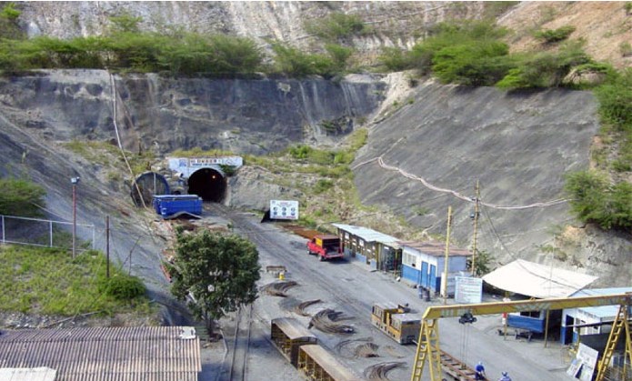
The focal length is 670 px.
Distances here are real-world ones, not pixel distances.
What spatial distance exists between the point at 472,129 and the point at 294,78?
21.2 meters

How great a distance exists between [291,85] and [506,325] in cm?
4051

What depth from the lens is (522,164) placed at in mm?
39469

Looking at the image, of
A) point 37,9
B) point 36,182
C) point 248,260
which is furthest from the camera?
point 37,9

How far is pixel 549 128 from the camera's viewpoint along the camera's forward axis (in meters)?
41.3

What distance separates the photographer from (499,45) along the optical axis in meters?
55.7

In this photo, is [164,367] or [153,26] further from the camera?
[153,26]

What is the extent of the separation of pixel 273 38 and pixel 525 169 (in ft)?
138

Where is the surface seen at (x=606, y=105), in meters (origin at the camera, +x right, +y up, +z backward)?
(16.69, 4.87, -38.44)

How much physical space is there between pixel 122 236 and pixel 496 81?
32923 millimetres

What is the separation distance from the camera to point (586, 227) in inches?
1217

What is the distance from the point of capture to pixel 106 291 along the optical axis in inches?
955

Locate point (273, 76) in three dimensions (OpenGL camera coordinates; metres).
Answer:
(-3.98, 10.58, -62.19)

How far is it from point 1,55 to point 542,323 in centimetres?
4345

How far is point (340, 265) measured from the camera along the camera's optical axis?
36.8 m

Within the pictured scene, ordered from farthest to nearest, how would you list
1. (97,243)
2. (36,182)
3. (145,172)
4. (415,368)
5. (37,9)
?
(37,9), (145,172), (36,182), (97,243), (415,368)

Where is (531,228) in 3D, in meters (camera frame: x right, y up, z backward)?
(10.78, -1.91, -33.41)

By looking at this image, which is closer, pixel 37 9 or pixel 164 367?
pixel 164 367

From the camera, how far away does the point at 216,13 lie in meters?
74.1

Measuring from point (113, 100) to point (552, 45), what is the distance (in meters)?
36.8

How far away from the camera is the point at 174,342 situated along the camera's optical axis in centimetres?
1989

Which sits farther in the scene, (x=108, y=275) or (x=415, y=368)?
(x=108, y=275)

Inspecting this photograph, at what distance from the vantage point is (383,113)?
61156mm
